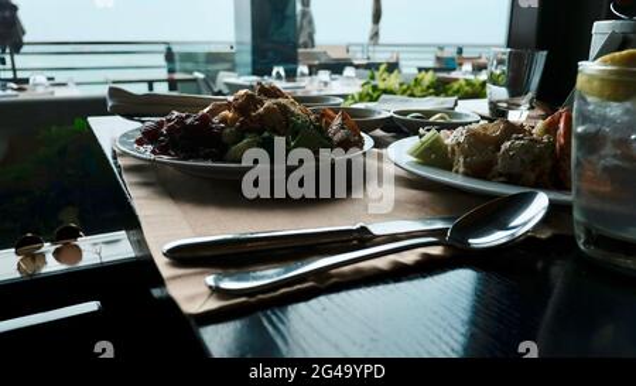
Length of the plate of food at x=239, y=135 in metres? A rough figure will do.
0.22m.
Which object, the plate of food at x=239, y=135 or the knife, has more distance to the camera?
The plate of food.
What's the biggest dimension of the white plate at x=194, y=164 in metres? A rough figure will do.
0.22m.
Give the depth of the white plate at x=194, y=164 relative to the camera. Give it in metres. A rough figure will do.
0.60m.
